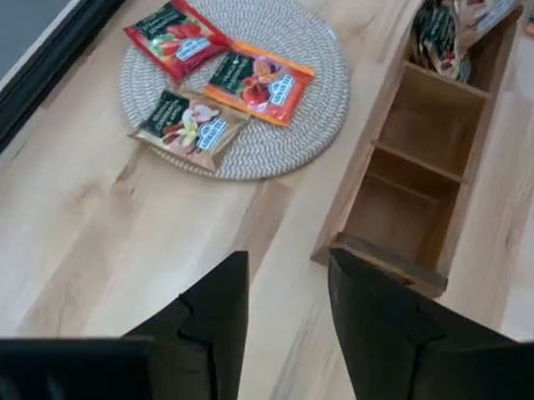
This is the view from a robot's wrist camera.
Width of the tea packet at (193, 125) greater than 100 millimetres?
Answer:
no
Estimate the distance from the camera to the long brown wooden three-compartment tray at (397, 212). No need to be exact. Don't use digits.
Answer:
two hundred eighty-nine millimetres
